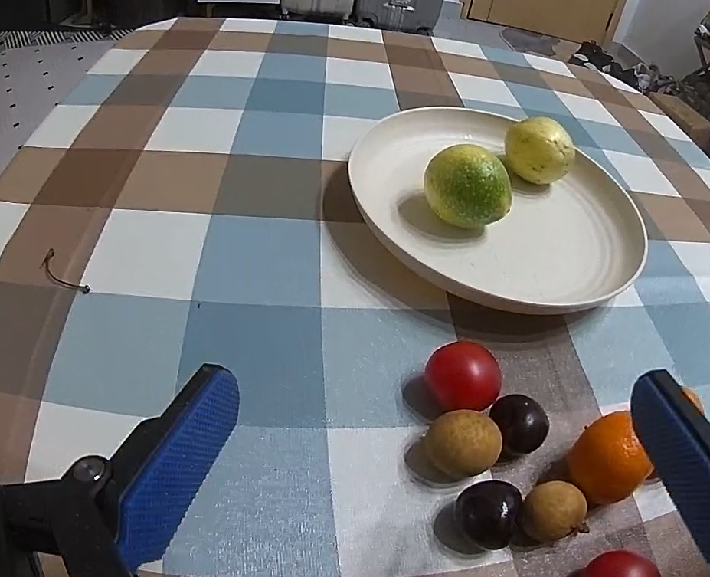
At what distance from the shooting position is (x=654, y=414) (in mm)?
89

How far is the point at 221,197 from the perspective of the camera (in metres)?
0.279

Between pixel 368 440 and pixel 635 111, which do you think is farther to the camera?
pixel 635 111

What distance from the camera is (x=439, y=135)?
33.5 cm

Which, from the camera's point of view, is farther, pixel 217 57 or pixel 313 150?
pixel 217 57

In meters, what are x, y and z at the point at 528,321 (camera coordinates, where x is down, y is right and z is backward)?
(0.019, 0.092, -0.240)

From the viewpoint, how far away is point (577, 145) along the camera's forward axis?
1.280 ft

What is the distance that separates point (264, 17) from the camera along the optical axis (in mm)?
1662

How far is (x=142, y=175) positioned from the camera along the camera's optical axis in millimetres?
283

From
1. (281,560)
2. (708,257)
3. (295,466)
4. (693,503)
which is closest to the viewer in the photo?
(693,503)

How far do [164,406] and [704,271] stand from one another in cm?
36.4

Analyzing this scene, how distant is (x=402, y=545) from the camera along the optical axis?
0.160 metres

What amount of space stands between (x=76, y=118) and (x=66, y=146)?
43mm

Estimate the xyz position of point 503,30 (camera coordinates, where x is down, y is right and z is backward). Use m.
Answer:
(-1.340, 0.742, -2.098)

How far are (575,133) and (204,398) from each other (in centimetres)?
42.9

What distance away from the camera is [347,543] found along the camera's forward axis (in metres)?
0.159

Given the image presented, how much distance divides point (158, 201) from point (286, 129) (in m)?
0.118
